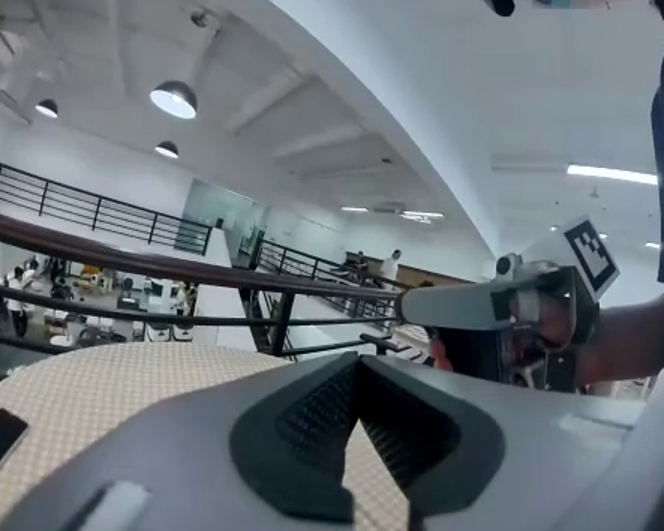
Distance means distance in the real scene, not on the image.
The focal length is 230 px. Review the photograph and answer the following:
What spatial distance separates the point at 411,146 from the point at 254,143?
20.543ft

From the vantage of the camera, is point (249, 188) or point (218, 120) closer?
point (218, 120)

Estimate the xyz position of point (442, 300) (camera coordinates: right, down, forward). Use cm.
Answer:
(7.7, 2.6, 14.5)

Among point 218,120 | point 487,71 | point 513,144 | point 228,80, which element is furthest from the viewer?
point 218,120

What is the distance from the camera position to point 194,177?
598.2 cm

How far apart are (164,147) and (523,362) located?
6.207m

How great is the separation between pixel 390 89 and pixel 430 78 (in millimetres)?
912

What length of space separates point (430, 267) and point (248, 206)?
255.17 inches

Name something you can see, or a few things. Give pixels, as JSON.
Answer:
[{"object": "dark railing", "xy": [138, 257]}]

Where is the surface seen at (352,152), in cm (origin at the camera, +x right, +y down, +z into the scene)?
(49.8, -288.3, 525.2)

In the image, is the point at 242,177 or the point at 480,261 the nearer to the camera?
the point at 480,261

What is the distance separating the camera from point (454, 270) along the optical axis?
6369 mm

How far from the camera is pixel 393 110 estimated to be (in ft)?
4.392

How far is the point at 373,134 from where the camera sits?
4.230 meters

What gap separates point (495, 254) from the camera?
16.392 ft

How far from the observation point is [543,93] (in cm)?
167.1

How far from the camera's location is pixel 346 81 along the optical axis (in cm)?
111.9

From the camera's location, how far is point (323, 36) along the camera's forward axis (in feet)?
2.803
